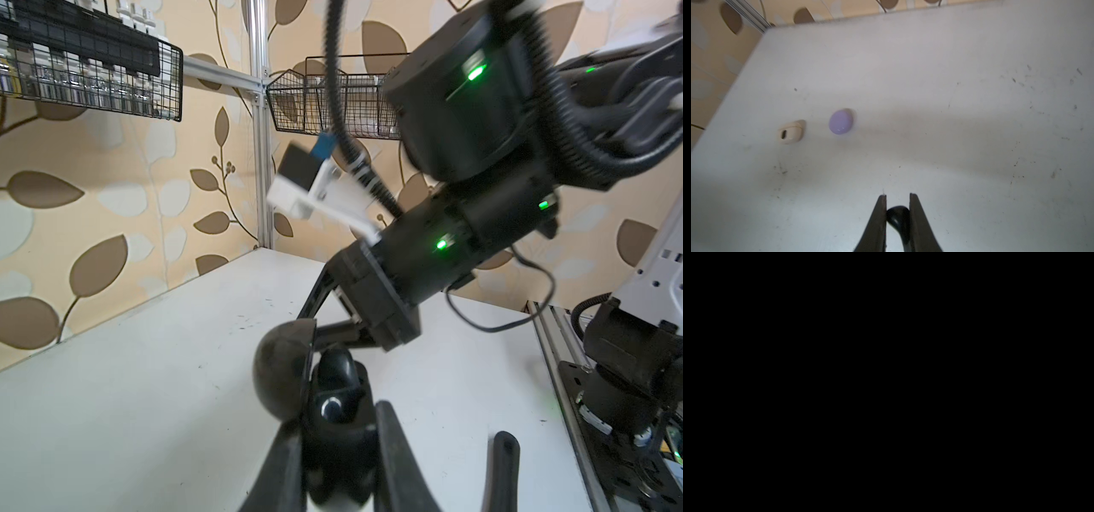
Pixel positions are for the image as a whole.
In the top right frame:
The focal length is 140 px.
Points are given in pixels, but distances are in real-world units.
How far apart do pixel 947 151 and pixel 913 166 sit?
6.3cm

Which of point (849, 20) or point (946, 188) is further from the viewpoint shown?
point (849, 20)

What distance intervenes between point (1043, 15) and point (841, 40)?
1.592 feet

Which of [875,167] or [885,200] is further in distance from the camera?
[875,167]

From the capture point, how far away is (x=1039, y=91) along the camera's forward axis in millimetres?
243

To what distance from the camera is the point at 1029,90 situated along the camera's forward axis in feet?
0.812

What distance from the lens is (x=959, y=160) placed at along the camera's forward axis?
0.767ft

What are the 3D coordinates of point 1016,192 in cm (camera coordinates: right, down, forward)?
(17.0, 9.5, 20.3)

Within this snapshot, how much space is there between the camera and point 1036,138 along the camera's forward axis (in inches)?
8.68

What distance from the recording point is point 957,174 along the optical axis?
0.228 m

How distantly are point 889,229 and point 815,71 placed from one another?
43.7cm

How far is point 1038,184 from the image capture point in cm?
20.1

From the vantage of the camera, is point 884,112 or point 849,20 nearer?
point 884,112

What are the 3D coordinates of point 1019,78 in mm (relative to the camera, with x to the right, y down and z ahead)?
(223, -75, 259)

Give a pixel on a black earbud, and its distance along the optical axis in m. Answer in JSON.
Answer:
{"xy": [898, 215], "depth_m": 0.088}

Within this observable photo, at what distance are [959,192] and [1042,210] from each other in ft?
0.345

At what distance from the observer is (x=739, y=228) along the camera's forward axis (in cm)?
28.0

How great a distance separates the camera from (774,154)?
324 millimetres
